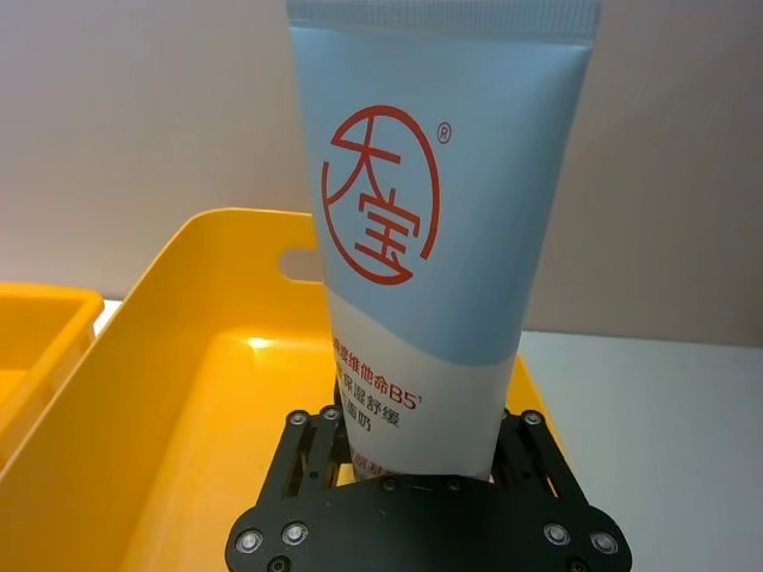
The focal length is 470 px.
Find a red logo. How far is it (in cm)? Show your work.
Pixel: (396, 229)
Opposite edges: (380, 105), (380, 283)
Size in pixels = 283 - 105 = 178 px
Physical size ≈ 3.3 cm
Distance = focal length × physical size / size in pixels = 470 × 3.3 / 178 = 8.7 cm
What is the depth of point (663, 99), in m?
0.354
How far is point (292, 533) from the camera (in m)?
0.108
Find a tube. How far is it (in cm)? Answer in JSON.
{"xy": [438, 104], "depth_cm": 7.0}
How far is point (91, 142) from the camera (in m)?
0.353
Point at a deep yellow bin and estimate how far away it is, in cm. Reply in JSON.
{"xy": [136, 473], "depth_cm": 25.5}
